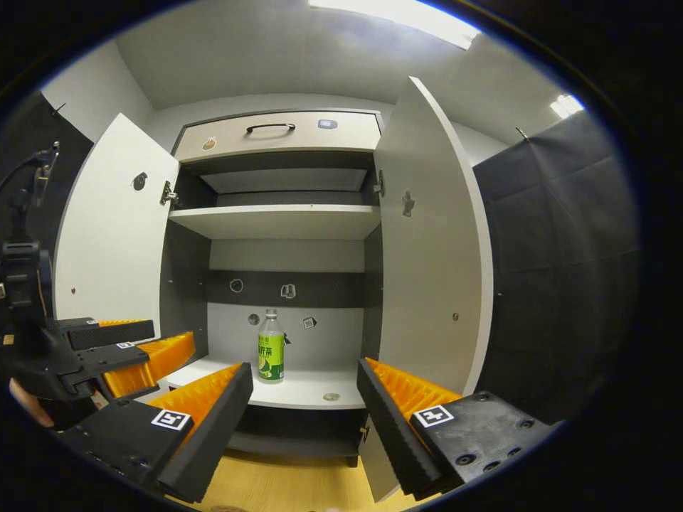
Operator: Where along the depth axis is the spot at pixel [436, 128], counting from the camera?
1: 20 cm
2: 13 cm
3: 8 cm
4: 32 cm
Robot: 1: 20 cm
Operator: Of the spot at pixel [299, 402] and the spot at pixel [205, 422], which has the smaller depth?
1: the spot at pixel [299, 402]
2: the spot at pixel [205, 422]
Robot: 2: the spot at pixel [205, 422]
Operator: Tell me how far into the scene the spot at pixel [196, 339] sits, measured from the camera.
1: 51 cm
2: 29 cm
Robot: 1: 51 cm
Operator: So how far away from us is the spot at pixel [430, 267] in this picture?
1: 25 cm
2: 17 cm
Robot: 1: 25 cm
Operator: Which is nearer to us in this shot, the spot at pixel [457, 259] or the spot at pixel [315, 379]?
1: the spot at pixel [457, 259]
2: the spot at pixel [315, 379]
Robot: 1: the spot at pixel [457, 259]
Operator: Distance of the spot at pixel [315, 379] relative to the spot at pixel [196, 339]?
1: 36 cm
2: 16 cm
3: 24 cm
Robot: 1: 36 cm
